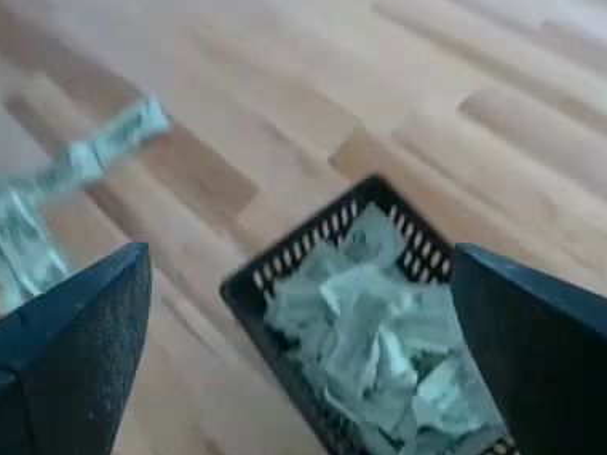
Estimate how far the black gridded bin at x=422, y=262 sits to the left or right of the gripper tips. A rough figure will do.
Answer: That's 8 cm to the right.
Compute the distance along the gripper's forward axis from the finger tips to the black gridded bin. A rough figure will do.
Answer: Still 16 cm.
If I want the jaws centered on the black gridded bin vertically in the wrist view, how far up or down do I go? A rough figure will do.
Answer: Around 9 cm down, I think.
